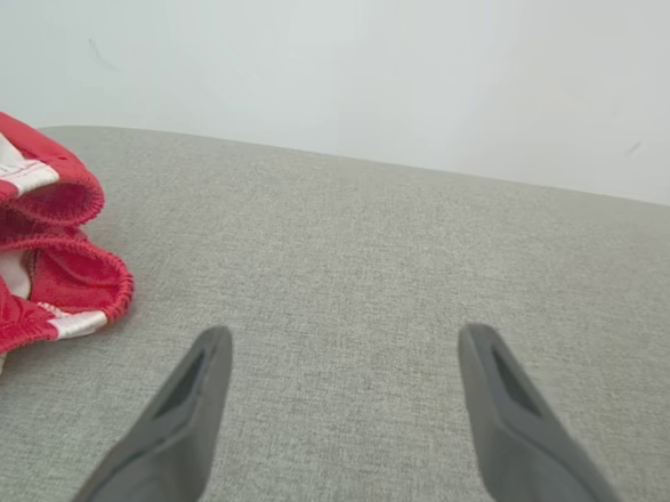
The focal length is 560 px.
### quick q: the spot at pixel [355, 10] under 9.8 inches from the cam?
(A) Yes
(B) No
(B)

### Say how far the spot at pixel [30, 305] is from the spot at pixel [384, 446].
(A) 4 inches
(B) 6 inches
(B)

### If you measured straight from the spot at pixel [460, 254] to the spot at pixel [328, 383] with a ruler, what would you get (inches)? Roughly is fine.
5 inches

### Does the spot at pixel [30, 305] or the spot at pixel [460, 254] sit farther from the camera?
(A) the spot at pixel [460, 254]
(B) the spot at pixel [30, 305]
(A)

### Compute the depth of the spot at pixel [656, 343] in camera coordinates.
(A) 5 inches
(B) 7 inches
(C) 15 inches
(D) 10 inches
(D)

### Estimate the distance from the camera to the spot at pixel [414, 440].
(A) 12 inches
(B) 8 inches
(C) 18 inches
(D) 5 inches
(B)

